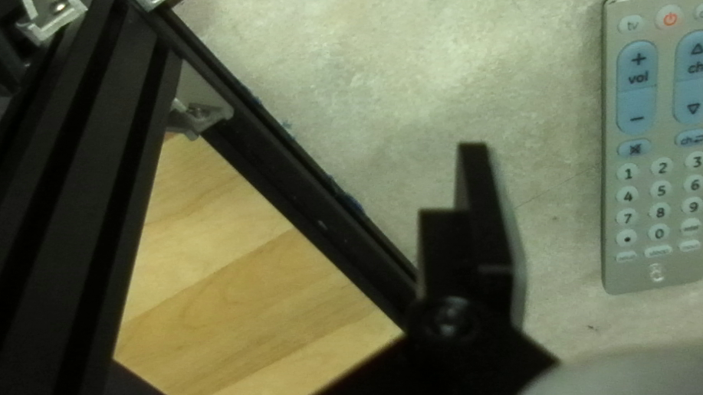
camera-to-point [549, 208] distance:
15 inches
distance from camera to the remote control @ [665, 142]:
13 inches
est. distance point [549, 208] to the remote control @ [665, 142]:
3 inches
